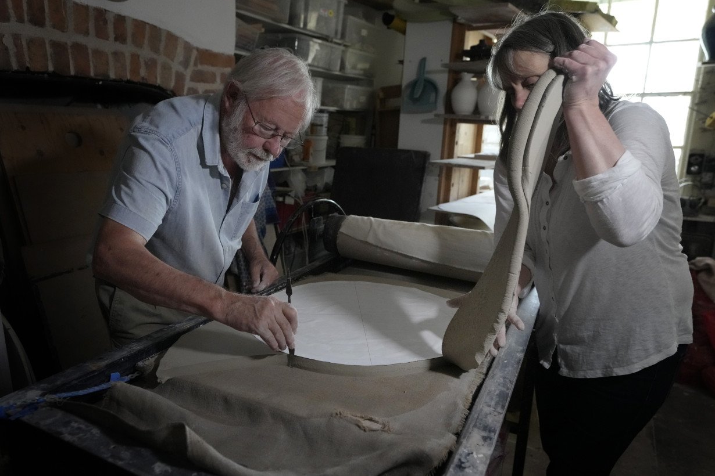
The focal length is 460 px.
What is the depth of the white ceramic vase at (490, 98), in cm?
300.0
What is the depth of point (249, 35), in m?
2.904
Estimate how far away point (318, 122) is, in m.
3.639
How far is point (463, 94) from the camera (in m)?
3.072
